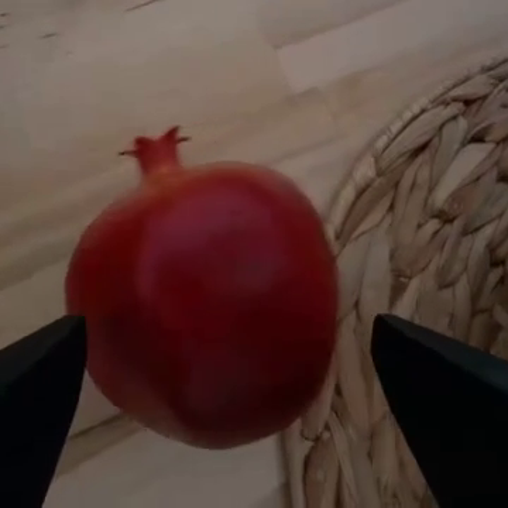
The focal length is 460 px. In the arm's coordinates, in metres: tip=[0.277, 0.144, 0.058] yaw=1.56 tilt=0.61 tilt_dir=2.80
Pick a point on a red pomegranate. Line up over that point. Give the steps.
Red pomegranate: at (205, 297)
Spot straight below the gripper: (237, 335)
Error right in the image ≈ -0.010 m
Error up in the image ≈ 0.008 m
Image right, in the arm's axes = (cos(yaw), sin(yaw)) = (cos(1.56), sin(1.56)) = (0.011, 1.000)
Image up, in the arm's axes = (-sin(yaw), cos(yaw)) = (-1.000, 0.011)
Move = error right × image right + error up × image up = -0.010 × (0.011, 1.000) + 0.008 × (-1.000, 0.011) = (-0.008, -0.010) m
New position = tip + move = (0.277, 0.144) + (-0.008, -0.010) = (0.269, 0.134) m
Length of the move = √((-0.008)² + (-0.010)²) = 0.013 m
Lined up before the move (within 0.02 m)? 0.013 < 0.02, so yes
